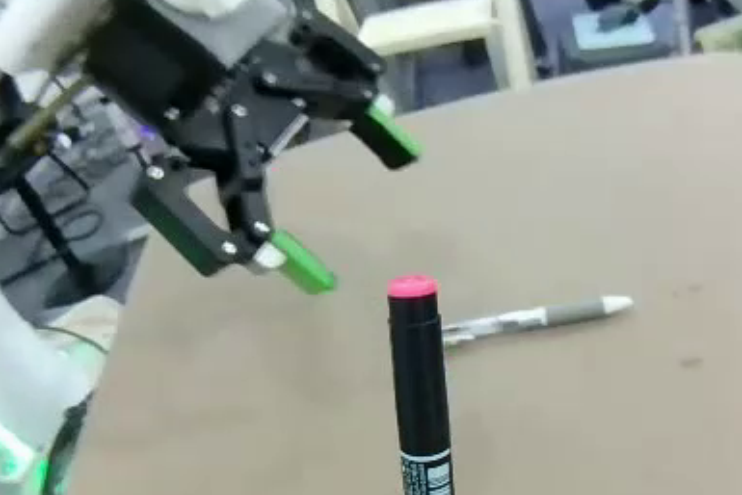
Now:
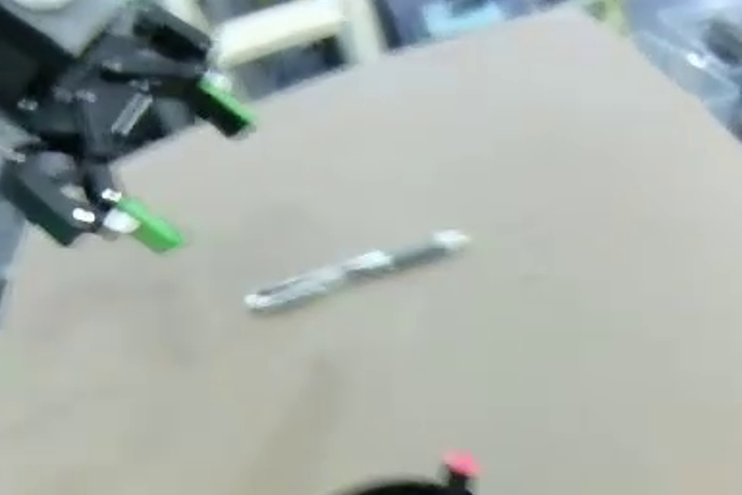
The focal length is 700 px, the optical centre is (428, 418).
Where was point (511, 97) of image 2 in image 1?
[678, 147]
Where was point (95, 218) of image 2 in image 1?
[240, 249]
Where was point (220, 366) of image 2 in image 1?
[356, 408]
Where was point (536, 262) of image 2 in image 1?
[697, 342]
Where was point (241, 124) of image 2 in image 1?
[408, 159]
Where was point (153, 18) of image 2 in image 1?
[316, 27]
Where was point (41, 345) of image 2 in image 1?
[165, 351]
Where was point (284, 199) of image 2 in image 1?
[434, 229]
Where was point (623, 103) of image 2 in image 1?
out of view
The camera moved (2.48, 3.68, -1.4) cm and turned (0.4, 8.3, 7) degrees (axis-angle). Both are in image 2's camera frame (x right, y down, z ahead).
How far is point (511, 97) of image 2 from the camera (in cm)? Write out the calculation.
Same point in image 1: (678, 147)
Lens distortion: too large to triangulate
Depth by eye ≈ 51.4 cm
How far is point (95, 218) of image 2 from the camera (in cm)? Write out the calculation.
Same point in image 1: (240, 249)
Lens distortion: too large to triangulate
Depth by eye ≈ 29.3 cm
